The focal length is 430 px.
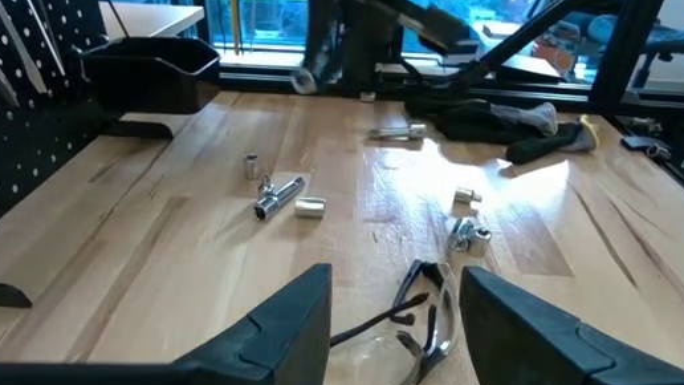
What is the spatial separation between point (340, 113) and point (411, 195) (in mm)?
210

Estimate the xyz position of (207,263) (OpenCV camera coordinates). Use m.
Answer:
(-0.104, 0.055, 0.330)

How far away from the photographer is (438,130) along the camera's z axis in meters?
0.557

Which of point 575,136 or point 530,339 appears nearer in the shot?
point 530,339

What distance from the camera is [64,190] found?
1.322ft

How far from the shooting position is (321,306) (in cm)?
8.8

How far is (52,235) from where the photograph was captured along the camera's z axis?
34.8 centimetres

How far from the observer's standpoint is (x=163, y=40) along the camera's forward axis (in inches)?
18.69

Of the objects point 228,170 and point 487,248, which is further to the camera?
point 228,170

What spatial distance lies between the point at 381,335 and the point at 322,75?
0.717 ft

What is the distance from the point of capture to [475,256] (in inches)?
13.85

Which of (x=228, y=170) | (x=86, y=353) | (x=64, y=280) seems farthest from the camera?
(x=228, y=170)

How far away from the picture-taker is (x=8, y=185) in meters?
0.339

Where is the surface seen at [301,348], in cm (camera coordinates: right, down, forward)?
(-0.7, 2.7, 7.3)

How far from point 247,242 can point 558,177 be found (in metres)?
0.343

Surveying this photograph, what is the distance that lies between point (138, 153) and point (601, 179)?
1.671 feet

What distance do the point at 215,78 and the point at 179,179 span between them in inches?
4.66

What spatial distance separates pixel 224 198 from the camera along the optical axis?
40.6 centimetres

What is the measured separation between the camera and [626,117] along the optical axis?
2.062 feet

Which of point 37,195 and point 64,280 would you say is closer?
point 64,280

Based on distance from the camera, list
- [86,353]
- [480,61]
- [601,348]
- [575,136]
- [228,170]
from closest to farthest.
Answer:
[601,348] < [86,353] < [228,170] < [575,136] < [480,61]

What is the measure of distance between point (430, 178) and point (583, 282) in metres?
0.179

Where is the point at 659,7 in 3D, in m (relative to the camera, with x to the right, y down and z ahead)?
(0.415, -0.241, 0.561)
